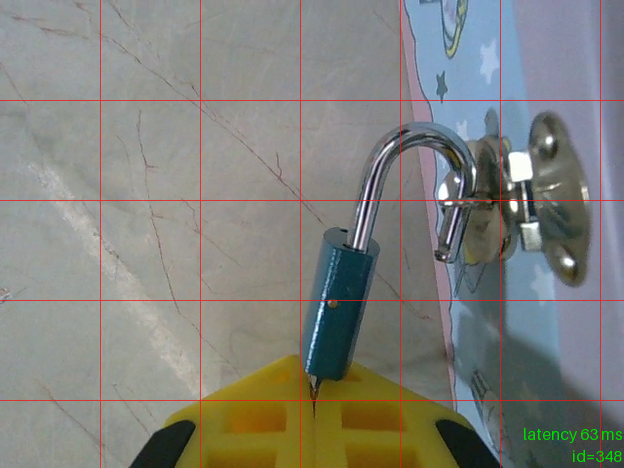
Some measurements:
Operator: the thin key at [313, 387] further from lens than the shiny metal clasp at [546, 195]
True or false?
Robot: True.
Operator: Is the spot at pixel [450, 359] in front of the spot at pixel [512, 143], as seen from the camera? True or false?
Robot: False.
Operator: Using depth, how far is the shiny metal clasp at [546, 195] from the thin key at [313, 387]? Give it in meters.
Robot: 0.054
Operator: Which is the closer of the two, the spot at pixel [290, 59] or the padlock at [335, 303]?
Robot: padlock at [335, 303]
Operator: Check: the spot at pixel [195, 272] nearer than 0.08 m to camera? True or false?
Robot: False.
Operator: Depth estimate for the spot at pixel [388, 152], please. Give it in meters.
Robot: 0.072
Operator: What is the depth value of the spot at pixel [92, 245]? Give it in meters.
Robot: 0.115
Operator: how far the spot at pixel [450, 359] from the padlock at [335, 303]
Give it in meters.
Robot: 0.062
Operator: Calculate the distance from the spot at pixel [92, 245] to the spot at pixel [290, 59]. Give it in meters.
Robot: 0.081
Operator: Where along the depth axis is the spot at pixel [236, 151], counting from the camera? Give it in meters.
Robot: 0.112
